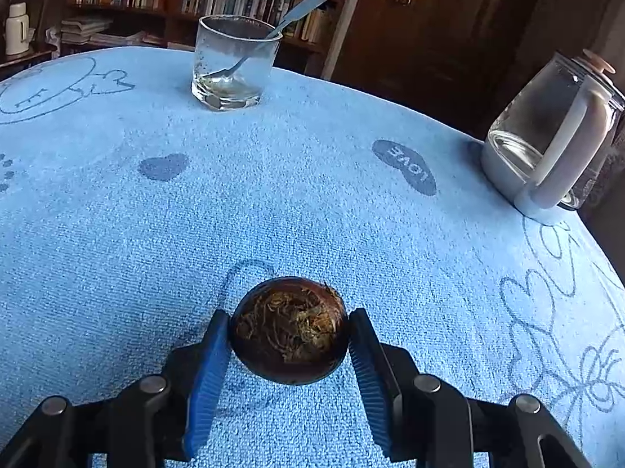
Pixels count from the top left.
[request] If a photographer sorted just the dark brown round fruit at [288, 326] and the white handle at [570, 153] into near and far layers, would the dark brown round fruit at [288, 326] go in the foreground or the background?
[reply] The foreground.
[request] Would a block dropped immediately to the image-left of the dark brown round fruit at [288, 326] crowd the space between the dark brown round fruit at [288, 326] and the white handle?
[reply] No.
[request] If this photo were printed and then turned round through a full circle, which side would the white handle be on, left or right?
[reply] Right.
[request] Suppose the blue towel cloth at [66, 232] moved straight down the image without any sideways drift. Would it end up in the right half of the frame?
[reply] No.
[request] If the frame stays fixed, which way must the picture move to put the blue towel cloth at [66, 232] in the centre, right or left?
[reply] Right.
